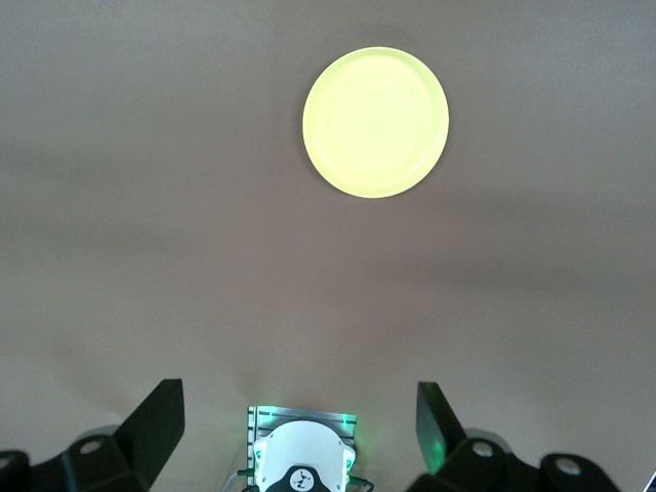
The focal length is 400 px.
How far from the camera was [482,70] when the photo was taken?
0.488 m

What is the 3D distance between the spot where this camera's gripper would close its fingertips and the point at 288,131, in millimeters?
421

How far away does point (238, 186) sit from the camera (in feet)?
1.818

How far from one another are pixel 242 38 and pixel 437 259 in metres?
0.396

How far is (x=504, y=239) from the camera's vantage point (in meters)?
0.572

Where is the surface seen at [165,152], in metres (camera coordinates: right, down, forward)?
(-0.225, -0.130, 0.539)

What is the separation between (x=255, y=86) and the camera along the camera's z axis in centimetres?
50.4

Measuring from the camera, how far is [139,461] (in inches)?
4.57

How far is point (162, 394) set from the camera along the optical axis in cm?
13.4

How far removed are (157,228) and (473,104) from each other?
470 millimetres

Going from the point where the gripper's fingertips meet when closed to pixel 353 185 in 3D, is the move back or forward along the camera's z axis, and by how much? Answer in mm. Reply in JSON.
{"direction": "forward", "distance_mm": 379}

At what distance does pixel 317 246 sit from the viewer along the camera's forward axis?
0.585 meters

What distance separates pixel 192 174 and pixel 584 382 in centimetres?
71.3

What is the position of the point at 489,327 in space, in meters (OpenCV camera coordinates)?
(0.252, 0.127, 0.628)

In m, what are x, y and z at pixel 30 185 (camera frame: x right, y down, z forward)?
(-0.429, -0.089, 0.561)

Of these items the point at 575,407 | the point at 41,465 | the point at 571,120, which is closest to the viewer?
the point at 41,465

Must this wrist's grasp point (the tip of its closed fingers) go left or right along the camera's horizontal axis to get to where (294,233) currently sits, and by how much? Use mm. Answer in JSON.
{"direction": "left", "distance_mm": 41}

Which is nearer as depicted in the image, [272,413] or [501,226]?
[501,226]

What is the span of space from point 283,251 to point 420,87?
0.958ft

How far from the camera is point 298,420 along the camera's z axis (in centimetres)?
69.9

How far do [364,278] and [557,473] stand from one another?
508 mm

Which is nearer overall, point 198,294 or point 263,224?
point 263,224

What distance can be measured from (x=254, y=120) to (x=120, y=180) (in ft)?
0.698

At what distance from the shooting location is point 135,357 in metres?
0.672

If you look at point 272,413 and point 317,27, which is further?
point 272,413

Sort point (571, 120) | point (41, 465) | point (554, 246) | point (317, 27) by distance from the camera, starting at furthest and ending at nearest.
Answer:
point (554, 246), point (571, 120), point (317, 27), point (41, 465)

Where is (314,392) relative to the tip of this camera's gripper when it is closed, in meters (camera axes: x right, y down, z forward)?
(-0.018, 0.192, 0.525)
